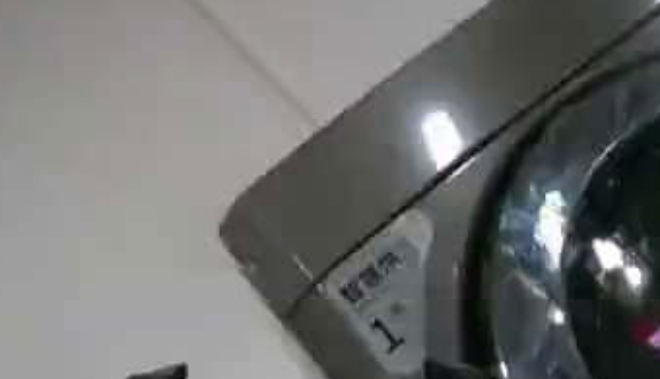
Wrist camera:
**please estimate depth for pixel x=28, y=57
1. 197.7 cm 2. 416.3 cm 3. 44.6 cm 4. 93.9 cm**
1

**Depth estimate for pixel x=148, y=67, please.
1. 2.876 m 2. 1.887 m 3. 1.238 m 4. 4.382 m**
2

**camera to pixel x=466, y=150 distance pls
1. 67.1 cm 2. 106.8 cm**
1

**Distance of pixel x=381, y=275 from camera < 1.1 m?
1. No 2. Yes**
2

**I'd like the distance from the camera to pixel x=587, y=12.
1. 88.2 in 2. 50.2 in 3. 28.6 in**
3

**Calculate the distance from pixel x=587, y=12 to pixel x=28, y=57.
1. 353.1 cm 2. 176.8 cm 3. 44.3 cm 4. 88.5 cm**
2

